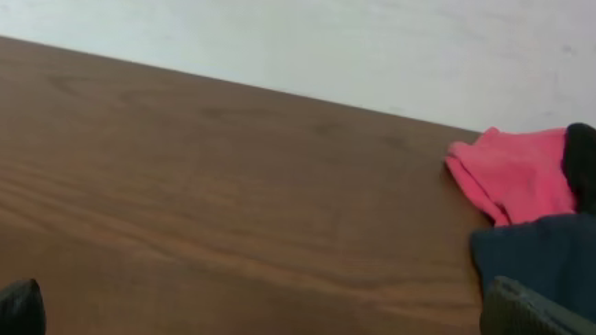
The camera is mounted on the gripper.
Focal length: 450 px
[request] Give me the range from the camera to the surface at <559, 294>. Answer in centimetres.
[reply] Depth: 33.4 cm.
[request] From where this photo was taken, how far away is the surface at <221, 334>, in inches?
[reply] Approximately 11.1 in.
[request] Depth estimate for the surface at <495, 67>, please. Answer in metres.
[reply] 0.584 m.
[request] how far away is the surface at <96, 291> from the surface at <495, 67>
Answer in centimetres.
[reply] That's roughly 52.8 cm.
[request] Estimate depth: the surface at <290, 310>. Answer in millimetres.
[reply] Roughly 310 mm from the viewpoint.
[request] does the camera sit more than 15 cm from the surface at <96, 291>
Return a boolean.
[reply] True
